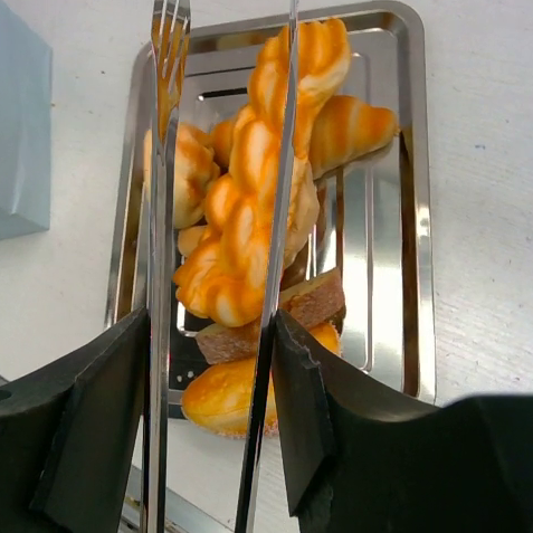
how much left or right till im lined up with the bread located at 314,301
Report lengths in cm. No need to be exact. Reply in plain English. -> Relative to the jaws, the side-to-side position of the bread located at 314,301 is 6 centimeters to the right.
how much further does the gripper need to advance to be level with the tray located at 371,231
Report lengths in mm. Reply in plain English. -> The approach depth from the fingertips to the tray located at 371,231 is about 157 millimeters.
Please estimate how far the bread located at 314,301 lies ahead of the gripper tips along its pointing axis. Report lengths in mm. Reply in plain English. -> For the fingertips to be even with the bread located at 314,301, the arm must advance 79 millimeters.
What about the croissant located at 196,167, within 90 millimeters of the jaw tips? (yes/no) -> No
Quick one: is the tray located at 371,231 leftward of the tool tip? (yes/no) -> No
